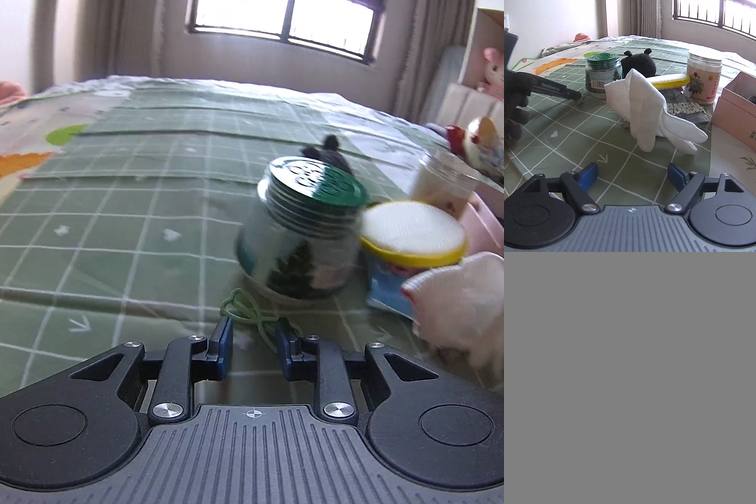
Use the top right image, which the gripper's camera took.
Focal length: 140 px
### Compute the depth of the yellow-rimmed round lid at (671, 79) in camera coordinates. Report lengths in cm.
22.1cm.

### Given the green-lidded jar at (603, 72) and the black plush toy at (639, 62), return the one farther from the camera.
The black plush toy.

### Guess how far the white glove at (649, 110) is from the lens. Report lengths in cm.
13.8cm.

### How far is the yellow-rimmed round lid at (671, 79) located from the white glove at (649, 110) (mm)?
113mm.

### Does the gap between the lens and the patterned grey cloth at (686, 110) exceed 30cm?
No.

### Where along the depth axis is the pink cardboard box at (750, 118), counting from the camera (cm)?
15.7cm.

